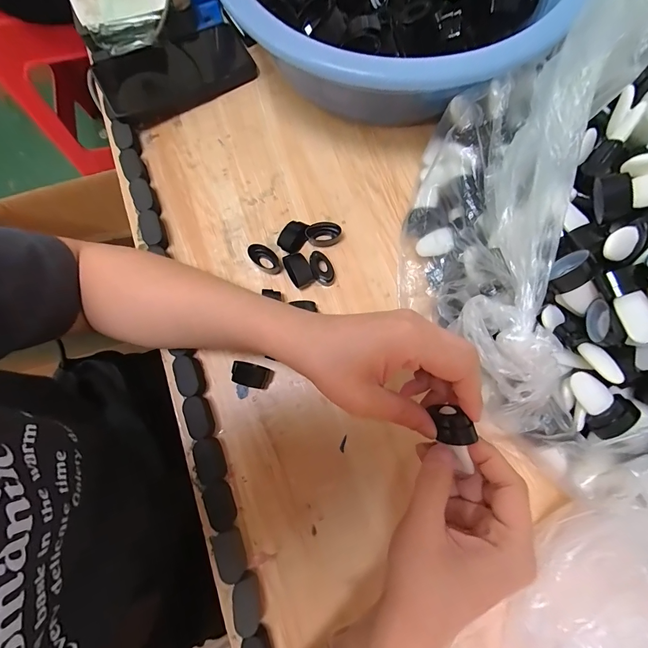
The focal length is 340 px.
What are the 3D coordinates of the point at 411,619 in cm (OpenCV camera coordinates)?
(4.7, 15.7, 18.2)

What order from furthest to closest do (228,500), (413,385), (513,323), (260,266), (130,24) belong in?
1. (130,24)
2. (260,266)
3. (228,500)
4. (413,385)
5. (513,323)

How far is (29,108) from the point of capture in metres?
0.774

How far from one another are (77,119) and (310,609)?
1.635m

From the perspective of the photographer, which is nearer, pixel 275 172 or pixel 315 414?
pixel 315 414

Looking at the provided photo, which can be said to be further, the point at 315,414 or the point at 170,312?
the point at 315,414

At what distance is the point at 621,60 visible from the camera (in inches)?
9.49

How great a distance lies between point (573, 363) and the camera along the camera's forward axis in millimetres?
268

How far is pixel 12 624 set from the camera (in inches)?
6.90

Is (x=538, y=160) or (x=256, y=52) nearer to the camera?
(x=538, y=160)

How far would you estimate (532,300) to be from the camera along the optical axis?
0.720 ft

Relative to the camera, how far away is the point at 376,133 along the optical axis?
0.377m

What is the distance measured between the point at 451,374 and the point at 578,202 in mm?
202

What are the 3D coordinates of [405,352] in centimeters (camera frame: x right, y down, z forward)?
(4.5, 1.6, 19.0)

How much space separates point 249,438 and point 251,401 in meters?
0.033

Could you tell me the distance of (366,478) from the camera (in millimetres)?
294

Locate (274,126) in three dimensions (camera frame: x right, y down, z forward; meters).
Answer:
(-0.055, -0.221, 0.381)

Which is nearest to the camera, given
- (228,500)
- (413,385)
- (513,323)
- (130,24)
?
(513,323)

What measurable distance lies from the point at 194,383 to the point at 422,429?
196mm

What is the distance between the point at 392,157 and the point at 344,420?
28.3cm

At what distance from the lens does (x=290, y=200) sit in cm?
35.8

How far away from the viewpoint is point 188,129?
375 mm

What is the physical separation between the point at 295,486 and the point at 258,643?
112 mm
